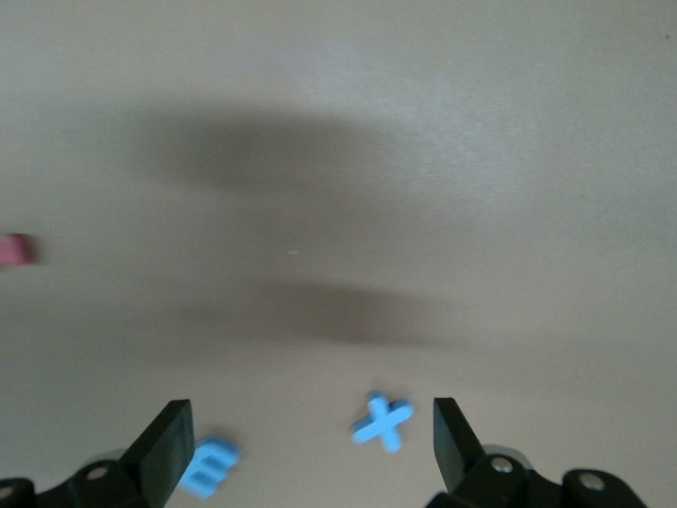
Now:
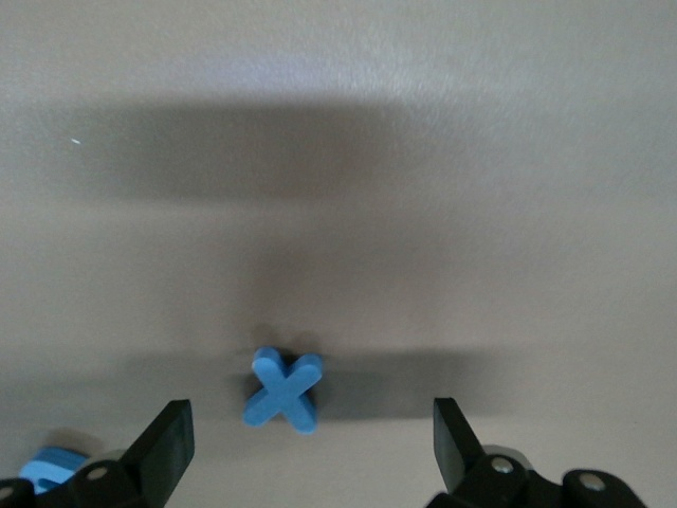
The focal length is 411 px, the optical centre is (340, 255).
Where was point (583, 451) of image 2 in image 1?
hidden
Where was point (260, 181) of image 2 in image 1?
[399, 295]
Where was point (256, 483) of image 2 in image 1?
[344, 479]
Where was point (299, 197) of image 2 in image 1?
[420, 308]
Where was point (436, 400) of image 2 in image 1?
on the gripper
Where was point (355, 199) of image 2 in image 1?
[452, 314]
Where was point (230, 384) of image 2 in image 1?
[345, 413]
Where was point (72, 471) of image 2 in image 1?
[229, 456]
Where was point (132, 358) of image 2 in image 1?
[287, 387]
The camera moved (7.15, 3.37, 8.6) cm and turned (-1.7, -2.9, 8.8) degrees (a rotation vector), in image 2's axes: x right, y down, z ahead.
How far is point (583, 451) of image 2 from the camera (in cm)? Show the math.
Same point in image 1: hidden, so can't triangulate
Depth ≈ 16.6 cm
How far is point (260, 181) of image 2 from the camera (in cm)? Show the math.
Same point in image 1: (399, 295)
Lens distortion: small
With the camera's turn undone = (399, 295) rotated by (1.7, 2.9, -8.8) degrees = (425, 272)
Disparity in x = 425 - 260 = 165 px
Pixels from centre = 425 - 340 = 85 px
Depth = (focal length × move right - pixels from centre × move ahead) / disparity = (411 × 7.15 - 85 × 8.6) / 165 = (2938.65 - 731) / 165 = 2207.65 / 165 = 13.4 cm
